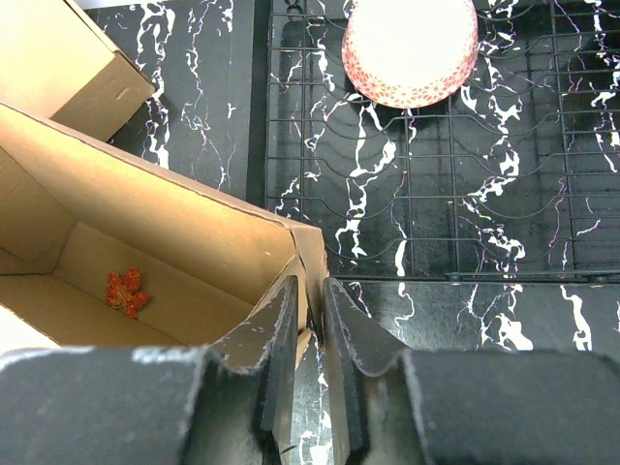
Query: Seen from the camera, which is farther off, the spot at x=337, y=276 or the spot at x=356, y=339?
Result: The spot at x=337, y=276
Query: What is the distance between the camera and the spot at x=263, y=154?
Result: 0.362m
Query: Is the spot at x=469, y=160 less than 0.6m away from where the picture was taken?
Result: Yes
